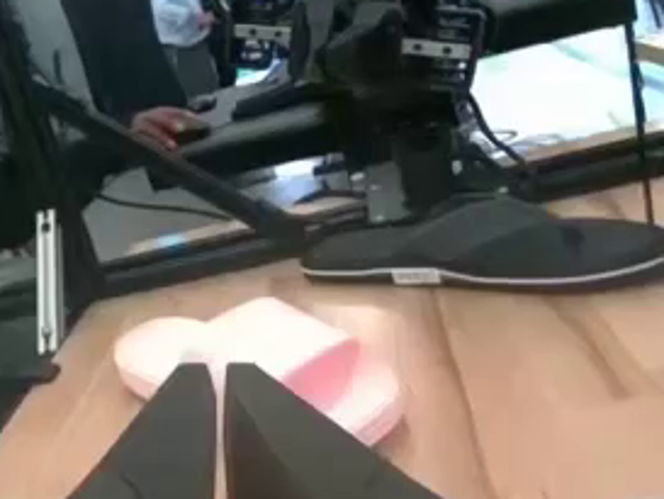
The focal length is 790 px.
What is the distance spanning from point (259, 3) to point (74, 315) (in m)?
0.375

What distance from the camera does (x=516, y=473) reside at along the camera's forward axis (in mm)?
415

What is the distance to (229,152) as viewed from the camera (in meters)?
1.135

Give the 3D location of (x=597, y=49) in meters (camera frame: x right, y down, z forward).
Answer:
(0.319, -0.248, 1.074)

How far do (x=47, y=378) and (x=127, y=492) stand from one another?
62.6 cm

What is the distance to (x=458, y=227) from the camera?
611 mm

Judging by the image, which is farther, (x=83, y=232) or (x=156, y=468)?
(x=83, y=232)

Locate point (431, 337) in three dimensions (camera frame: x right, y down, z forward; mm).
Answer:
(64, 61, 570)

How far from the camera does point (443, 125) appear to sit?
0.756 metres

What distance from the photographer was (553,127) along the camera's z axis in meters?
0.922

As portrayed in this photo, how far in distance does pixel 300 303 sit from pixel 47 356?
0.242m

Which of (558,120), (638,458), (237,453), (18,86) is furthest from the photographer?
(558,120)

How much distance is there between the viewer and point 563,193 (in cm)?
77.2

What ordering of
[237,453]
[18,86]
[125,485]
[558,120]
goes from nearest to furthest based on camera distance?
[125,485], [237,453], [18,86], [558,120]

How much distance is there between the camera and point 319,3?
588mm

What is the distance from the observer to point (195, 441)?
0.255 ft

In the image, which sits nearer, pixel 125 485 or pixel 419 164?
pixel 125 485

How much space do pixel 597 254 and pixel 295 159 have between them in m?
0.604

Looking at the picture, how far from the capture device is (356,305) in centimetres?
64.6

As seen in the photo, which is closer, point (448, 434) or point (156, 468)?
point (156, 468)

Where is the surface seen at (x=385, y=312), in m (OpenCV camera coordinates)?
(0.037, 0.049, 0.625)

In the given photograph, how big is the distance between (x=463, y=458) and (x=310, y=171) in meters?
0.697

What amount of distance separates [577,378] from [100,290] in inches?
19.78
